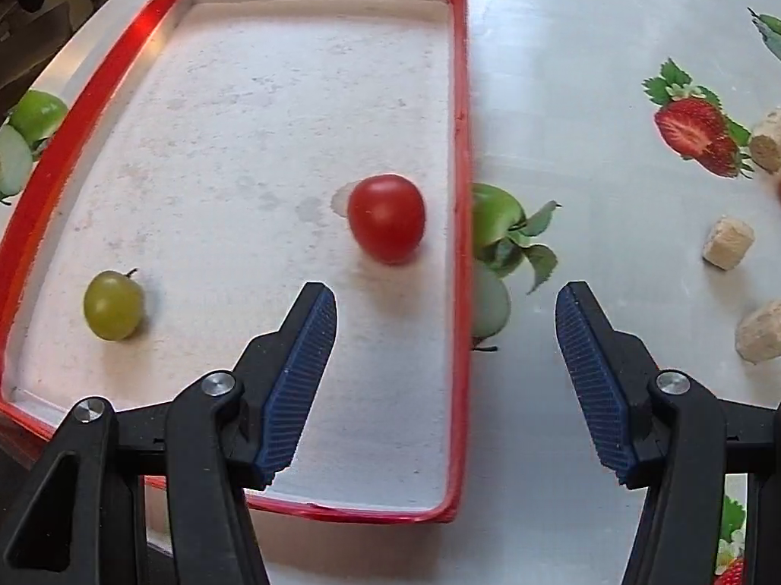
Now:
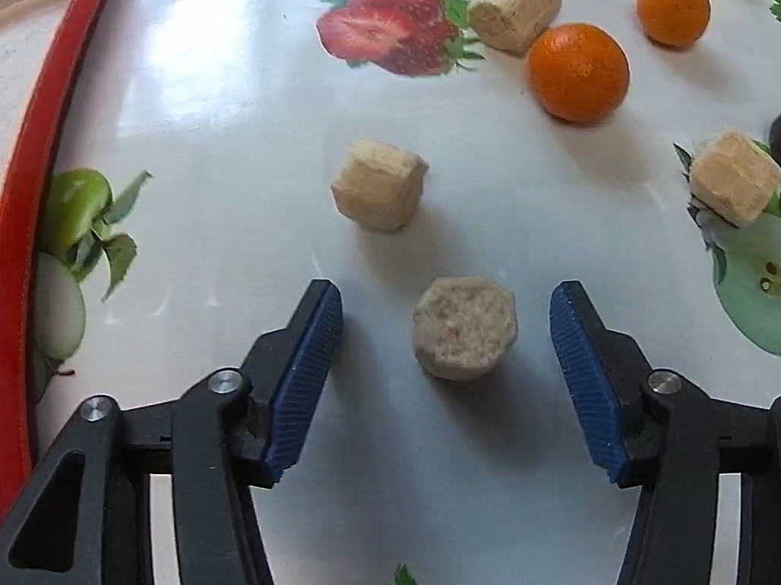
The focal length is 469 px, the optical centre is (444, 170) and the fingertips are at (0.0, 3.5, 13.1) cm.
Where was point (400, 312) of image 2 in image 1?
[729, 325]
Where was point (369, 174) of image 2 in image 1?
[736, 236]
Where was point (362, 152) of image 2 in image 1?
[731, 223]
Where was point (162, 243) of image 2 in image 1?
[581, 258]
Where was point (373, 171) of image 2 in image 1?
[738, 235]
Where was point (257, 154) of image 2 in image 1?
[636, 207]
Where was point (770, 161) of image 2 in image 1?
out of view
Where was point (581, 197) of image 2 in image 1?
out of view
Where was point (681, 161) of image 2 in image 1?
out of view
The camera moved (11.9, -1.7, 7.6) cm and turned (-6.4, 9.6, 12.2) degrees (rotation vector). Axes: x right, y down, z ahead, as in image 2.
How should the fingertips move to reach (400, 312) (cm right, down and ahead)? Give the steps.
In image 1: (729, 325)
Lens distortion: too large to triangulate
Estimated depth ~ 12.6 cm
Right of the camera ~ -1.2 cm
Down from the camera ~ 4.0 cm
From the fingertips = (right, down, depth) - fingertips = (-1.2, 4.0, 12.6) - (0.0, 3.5, 13.1) = (-1.2, 0.5, -0.5) cm
Between the fingers? yes
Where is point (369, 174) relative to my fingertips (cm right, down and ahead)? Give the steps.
In image 1: (736, 236)
Lens distortion: too large to triangulate
Estimated depth ~ 12.2 cm
Right of the camera = (x - centre x) * depth / focal length = (369 - 444) * 12.2 / 469 = -2.0 cm
Down from the camera = (y - centre y) * depth / focal length = (174 - 170) * 12.2 / 469 = 0.1 cm
From the fingertips = (right, down, depth) - fingertips = (-2.0, 0.1, 12.2) - (0.0, 3.5, 13.1) = (-2.0, -3.4, -0.9) cm
Between the fingers? no
